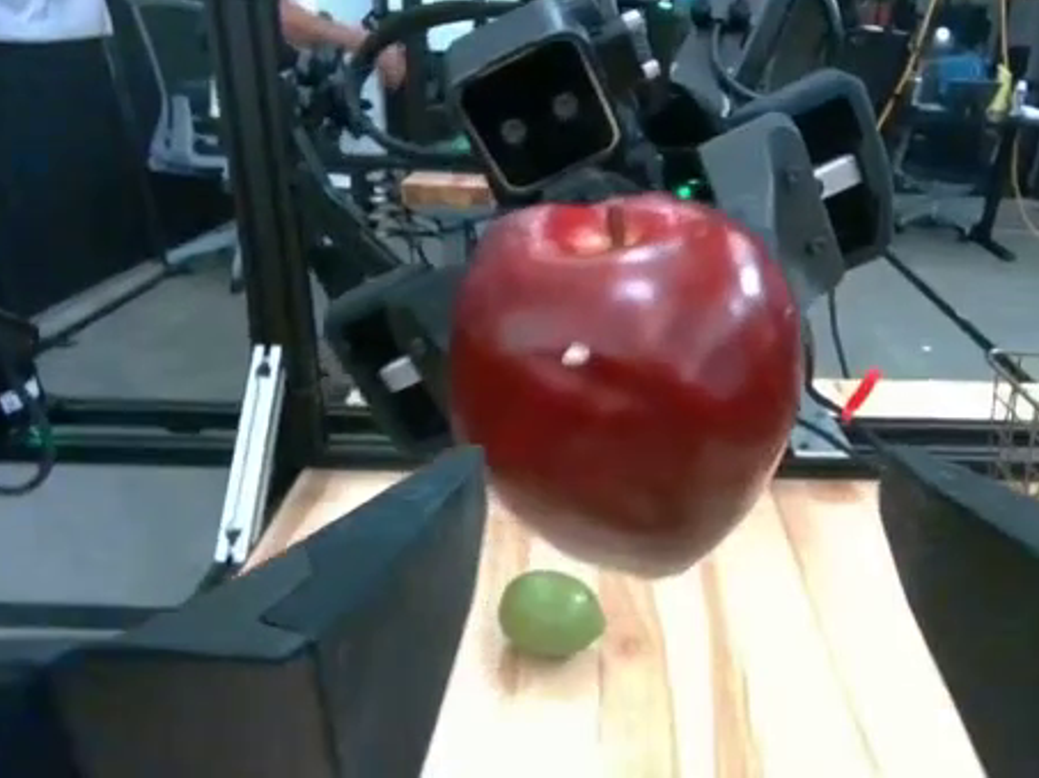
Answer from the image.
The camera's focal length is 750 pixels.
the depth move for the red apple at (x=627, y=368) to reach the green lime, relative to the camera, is farther
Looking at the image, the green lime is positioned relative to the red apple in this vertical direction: down.
